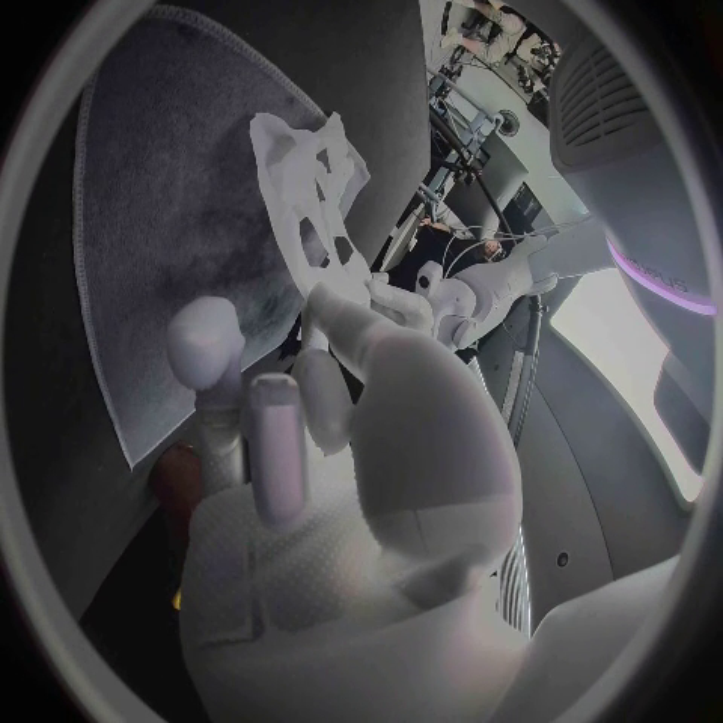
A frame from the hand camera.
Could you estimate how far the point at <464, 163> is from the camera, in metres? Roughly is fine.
It's about 0.53 m away.

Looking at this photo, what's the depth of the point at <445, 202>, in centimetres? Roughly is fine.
104 cm from the camera.

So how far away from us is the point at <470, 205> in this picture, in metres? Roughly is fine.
That's 0.95 m.

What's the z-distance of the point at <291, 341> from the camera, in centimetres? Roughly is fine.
The point at <291, 341> sits about 43 cm away.

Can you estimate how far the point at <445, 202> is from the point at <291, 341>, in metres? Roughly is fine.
The distance is about 1.19 m.

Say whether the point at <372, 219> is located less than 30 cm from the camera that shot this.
no

